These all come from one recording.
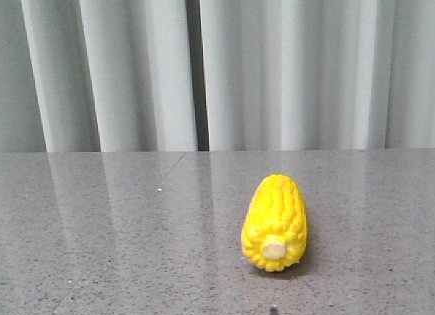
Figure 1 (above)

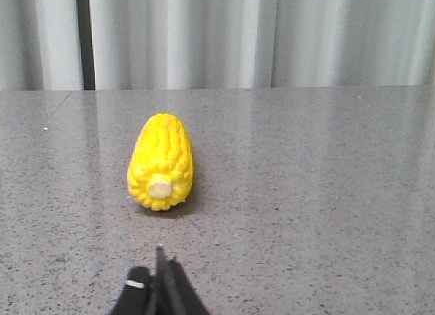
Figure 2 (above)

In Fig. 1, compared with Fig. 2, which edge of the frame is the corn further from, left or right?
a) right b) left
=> b
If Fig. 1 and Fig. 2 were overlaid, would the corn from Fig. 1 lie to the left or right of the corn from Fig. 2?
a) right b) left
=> a
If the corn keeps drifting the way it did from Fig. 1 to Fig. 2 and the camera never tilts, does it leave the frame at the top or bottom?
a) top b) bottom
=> a
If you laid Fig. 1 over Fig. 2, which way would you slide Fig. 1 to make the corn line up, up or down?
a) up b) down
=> a
